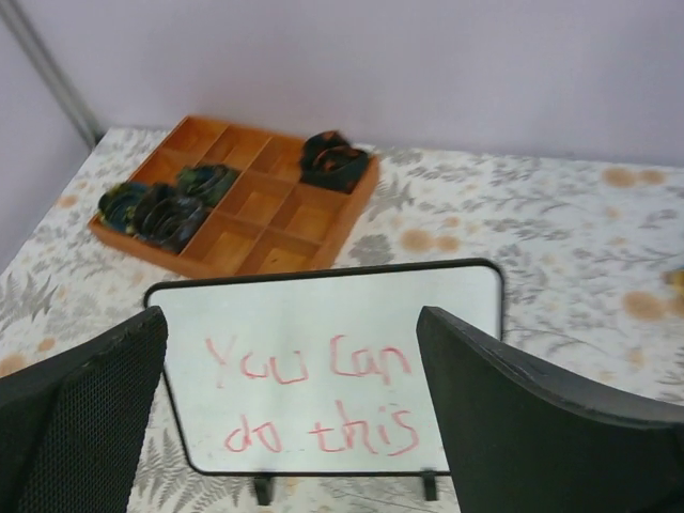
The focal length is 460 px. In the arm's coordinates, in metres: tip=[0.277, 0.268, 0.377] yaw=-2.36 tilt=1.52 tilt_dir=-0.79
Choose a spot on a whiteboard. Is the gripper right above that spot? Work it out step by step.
Whiteboard: pixel (299, 394)
Spot straight below the gripper: (362, 510)
Gap right in the image ≈ -0.043 m
Gap up in the image ≈ 0.079 m
Image right, in the arm's axes = (cos(yaw), sin(yaw)) = (cos(-2.36), sin(-2.36)) = (-0.710, -0.704)
Image up, in the arm's axes = (-sin(yaw), cos(yaw)) = (0.704, -0.710)
Move = gap right × image right + gap up × image up = -0.043 × (-0.710, -0.704) + 0.079 × (0.704, -0.710) = (0.086, -0.026) m
Goal = tip + move = (0.277, 0.268) + (0.086, -0.026) = (0.363, 0.242) m
Length of the move = √(0.086² + (-0.026)²) = 0.090 m
Lined up (within 0.02 m)? 0.090 ≥ 0.02, so no
